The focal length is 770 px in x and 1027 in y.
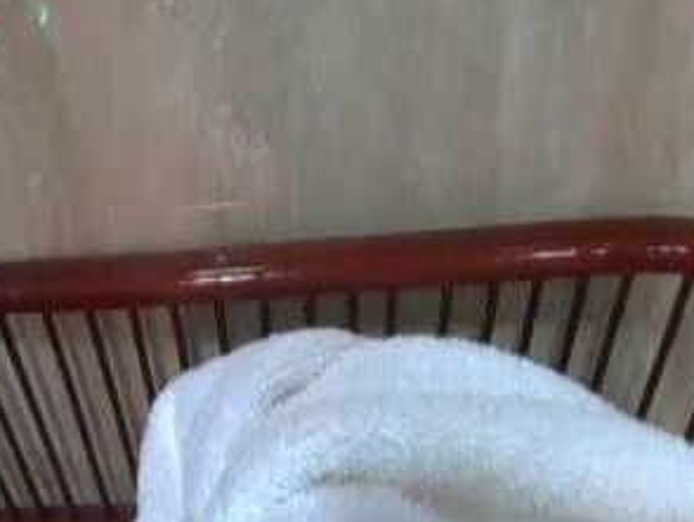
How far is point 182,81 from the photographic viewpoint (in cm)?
24.0

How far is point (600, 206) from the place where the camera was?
0.927 feet

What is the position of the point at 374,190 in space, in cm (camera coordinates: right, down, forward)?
(0.8, -1.8, 27.1)

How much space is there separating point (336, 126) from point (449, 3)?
0.045 metres

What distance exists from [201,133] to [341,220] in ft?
0.184

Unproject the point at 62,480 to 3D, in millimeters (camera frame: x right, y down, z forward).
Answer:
(-139, 80, 353)

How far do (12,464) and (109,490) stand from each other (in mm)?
48

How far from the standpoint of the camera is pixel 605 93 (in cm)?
25.7

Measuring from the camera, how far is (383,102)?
9.90 inches

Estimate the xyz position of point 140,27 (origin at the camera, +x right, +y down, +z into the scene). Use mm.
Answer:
(-63, -54, 228)

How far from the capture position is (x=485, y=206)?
0.279m

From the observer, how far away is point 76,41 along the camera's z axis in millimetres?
229

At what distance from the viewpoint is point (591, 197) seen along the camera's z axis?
0.918ft

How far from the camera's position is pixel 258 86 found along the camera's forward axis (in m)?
0.244

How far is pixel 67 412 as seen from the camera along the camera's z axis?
32.5cm
